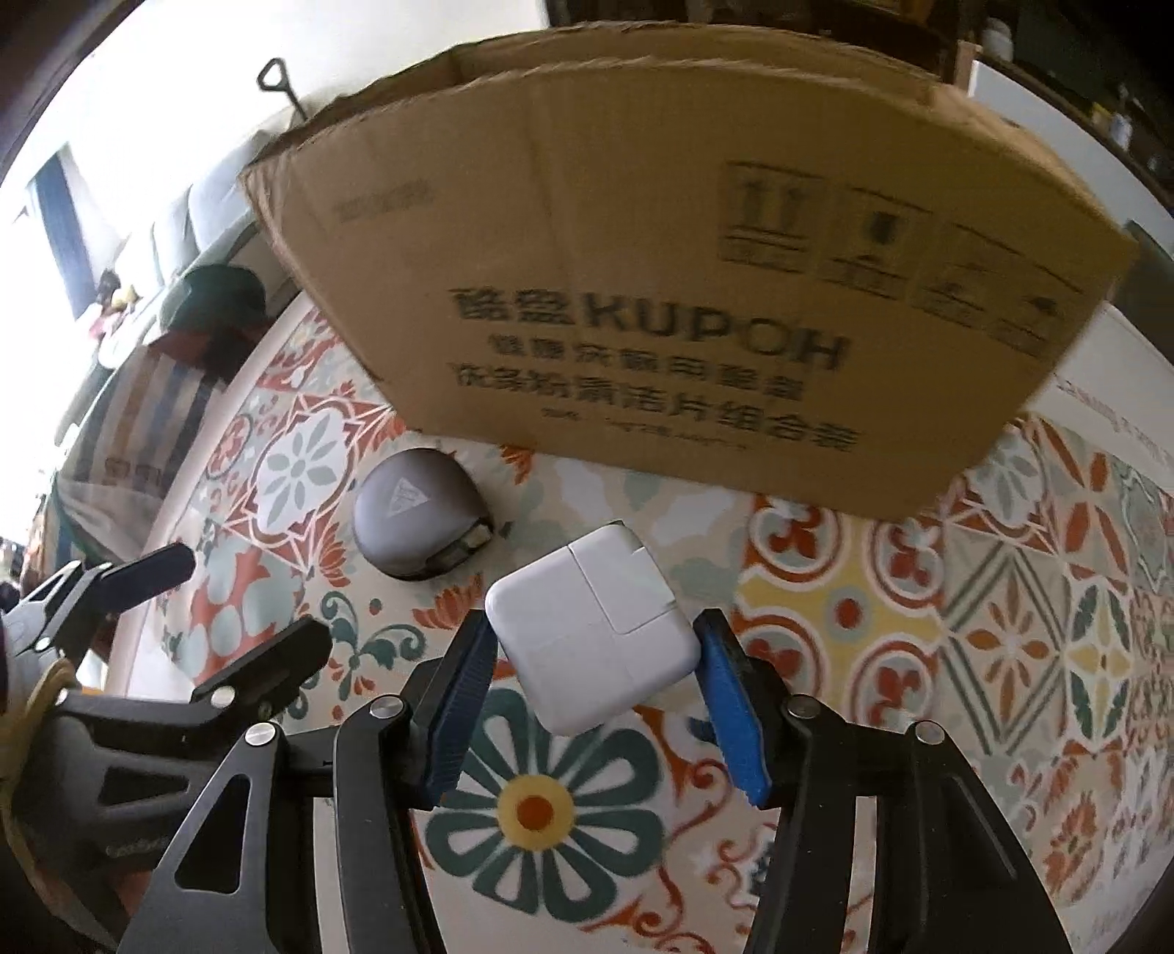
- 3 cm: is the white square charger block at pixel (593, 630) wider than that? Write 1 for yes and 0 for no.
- 1
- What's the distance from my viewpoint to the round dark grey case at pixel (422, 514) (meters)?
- about 0.155 m
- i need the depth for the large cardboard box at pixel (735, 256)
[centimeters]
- about 7.9 cm
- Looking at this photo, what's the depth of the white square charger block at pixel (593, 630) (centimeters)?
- about 10.2 cm
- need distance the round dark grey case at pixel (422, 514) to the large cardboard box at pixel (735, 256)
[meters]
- about 0.130 m
